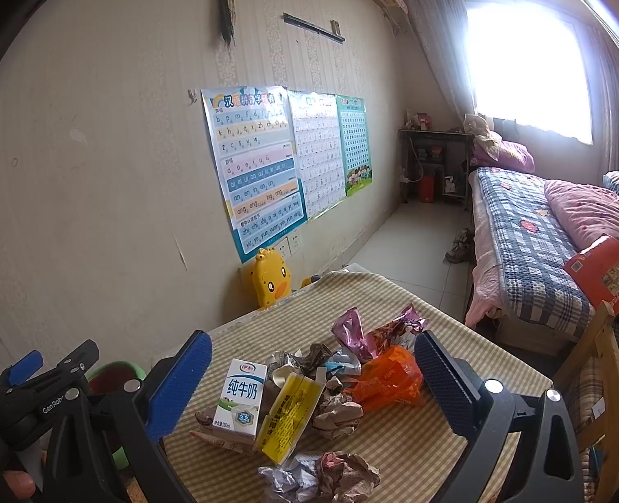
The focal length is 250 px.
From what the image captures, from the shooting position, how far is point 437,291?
1.14 m

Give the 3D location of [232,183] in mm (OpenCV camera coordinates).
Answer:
(-241, -216, 746)

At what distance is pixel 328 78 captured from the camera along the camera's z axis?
3.421ft

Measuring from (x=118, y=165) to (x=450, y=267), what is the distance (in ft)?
5.11

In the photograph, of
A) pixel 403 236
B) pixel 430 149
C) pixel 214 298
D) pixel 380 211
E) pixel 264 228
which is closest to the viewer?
pixel 214 298

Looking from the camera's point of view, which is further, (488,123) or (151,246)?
(488,123)

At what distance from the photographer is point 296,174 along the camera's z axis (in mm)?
993

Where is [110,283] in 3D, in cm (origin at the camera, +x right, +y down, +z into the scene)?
(-48.7, 6.9, 46.5)

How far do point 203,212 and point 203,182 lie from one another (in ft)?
0.29

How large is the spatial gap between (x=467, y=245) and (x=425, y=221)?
0.61 meters

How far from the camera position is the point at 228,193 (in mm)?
740

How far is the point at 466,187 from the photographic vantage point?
1.99 m

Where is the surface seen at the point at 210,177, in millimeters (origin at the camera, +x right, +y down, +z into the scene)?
(-290, -220, 673)

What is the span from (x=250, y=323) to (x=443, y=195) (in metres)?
2.35

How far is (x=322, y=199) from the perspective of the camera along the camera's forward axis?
118.0 cm

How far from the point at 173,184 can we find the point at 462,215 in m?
2.20

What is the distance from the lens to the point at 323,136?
1.10m

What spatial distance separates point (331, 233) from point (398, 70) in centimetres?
200.3

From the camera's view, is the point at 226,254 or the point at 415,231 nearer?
the point at 226,254

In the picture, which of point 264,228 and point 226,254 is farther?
point 264,228

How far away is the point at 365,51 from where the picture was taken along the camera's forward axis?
4.327 feet

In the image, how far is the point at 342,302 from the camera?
50.6cm

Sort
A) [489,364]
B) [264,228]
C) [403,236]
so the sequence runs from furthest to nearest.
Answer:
[403,236]
[264,228]
[489,364]
